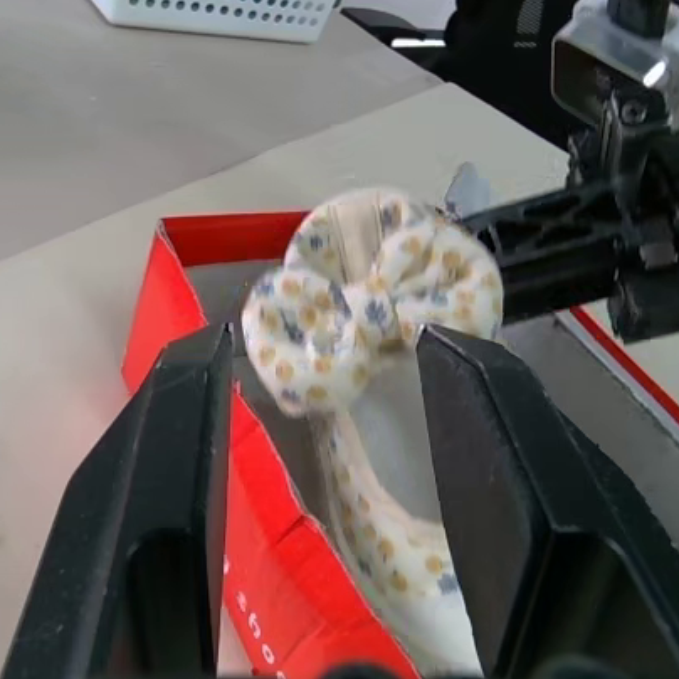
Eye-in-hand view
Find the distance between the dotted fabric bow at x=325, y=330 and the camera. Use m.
The distance from the camera to the dotted fabric bow at x=325, y=330 is 0.167 metres.

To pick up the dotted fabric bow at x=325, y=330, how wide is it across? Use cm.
To grasp the dotted fabric bow at x=325, y=330, the gripper must open about 6.4 centimetres.

